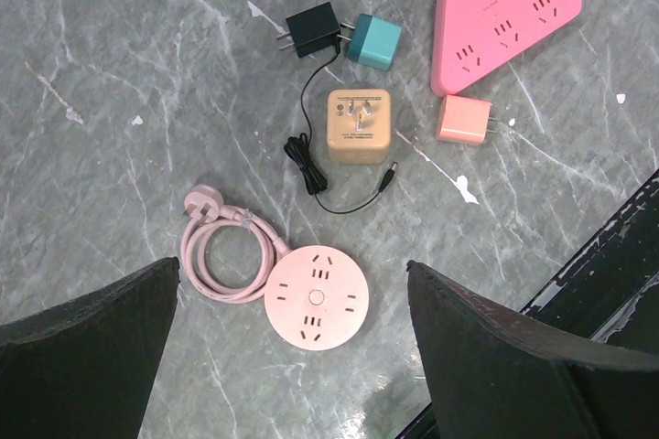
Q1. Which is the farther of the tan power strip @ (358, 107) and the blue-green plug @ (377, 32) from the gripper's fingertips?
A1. blue-green plug

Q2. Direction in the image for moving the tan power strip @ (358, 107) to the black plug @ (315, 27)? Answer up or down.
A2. up

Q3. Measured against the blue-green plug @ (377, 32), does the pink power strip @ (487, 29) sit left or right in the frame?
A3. right

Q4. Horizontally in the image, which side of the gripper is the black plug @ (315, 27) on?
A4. right

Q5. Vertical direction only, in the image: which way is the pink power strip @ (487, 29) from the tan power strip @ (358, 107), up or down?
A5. up

